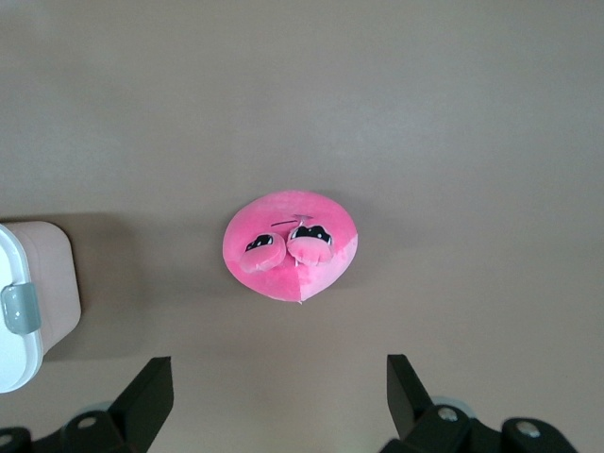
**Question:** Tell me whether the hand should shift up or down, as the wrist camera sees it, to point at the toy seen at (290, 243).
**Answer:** Up

